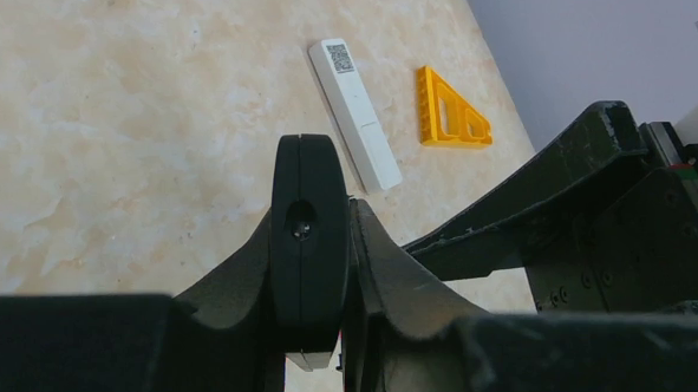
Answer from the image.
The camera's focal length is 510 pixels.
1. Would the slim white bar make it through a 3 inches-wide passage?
Yes
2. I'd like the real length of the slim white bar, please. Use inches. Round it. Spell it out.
Six inches
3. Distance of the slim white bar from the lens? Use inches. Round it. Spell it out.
Nineteen inches
